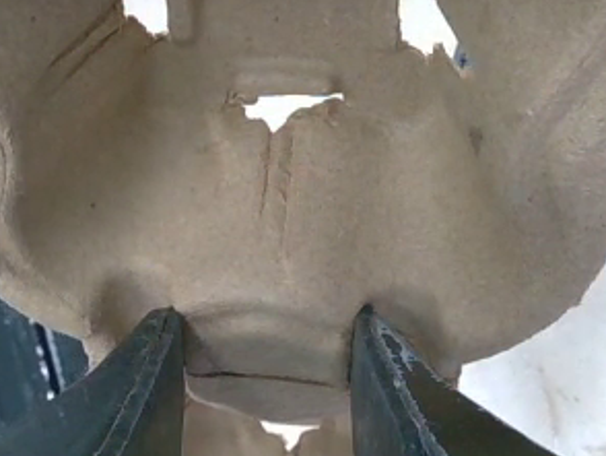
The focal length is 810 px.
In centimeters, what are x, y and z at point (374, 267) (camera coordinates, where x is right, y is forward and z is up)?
(1.2, 14.2, -0.7)

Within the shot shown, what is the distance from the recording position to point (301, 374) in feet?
0.492

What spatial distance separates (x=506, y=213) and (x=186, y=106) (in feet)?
0.199

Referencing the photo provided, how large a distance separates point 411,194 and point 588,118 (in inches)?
1.71

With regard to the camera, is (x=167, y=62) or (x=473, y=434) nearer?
(x=473, y=434)

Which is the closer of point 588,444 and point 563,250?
point 563,250

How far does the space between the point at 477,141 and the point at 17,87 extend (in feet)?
0.227

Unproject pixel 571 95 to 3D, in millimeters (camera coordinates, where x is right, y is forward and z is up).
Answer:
(34, 102, 16)

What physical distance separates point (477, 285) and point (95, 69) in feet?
0.236

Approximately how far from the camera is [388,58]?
0.458 feet

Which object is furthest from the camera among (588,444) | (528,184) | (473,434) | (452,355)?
(588,444)

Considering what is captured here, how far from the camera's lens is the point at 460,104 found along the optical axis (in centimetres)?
12.9

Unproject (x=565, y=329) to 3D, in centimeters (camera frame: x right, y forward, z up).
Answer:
(12.8, 39.8, -4.9)

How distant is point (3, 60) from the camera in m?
0.114

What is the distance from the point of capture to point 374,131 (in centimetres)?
14.6

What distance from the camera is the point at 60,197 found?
0.135 meters

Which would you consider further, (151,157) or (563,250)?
(151,157)

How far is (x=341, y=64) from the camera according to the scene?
14.2 cm

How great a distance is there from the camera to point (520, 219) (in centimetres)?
11.9

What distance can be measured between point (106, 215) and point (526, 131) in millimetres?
73

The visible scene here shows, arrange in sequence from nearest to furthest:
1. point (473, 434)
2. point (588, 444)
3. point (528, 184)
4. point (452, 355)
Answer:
point (473, 434) → point (528, 184) → point (452, 355) → point (588, 444)

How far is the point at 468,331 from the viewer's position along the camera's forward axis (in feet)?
0.445

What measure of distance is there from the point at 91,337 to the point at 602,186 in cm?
8.7
